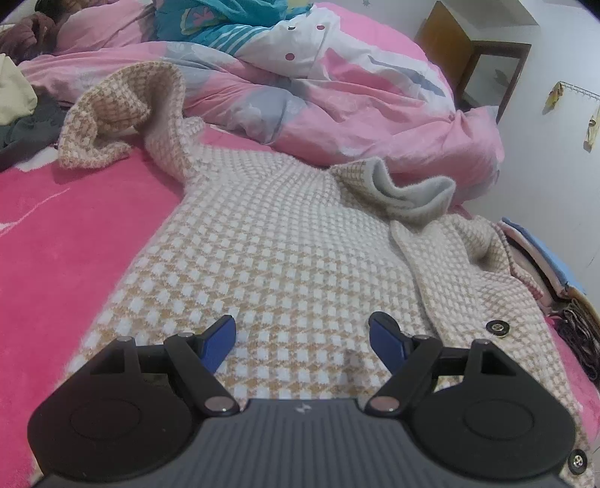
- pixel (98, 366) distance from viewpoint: 67 mm.
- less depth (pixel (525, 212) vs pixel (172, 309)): Pixel (172, 309).
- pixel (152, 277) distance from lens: 142 mm.
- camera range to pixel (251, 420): 54 mm.
